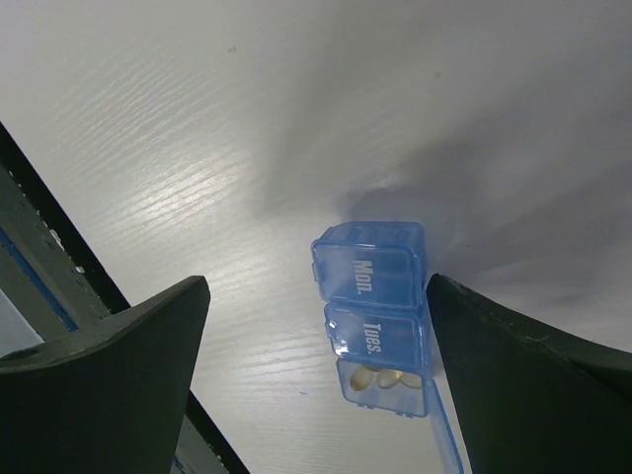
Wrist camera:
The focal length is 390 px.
The containers at (370, 296) is at a depth of 14.2 cm.
Pixel (512, 454) appears at a camera distance of 8.6 cm.
Pixel (18, 187) appears at a camera distance of 24.0 cm.
